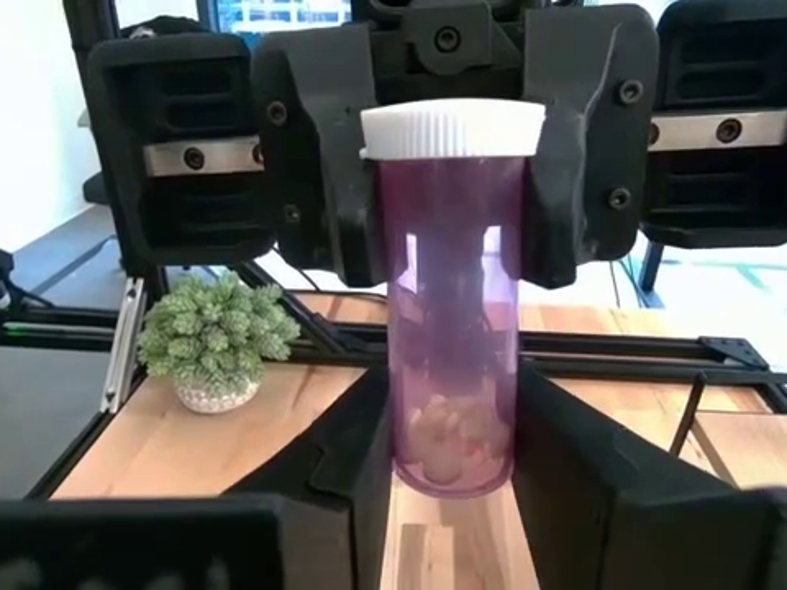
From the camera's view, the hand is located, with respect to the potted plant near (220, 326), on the right.
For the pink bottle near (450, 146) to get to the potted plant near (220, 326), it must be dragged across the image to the left.
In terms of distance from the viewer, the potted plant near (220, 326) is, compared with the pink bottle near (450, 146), farther.
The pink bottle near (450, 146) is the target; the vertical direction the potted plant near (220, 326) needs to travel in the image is up.
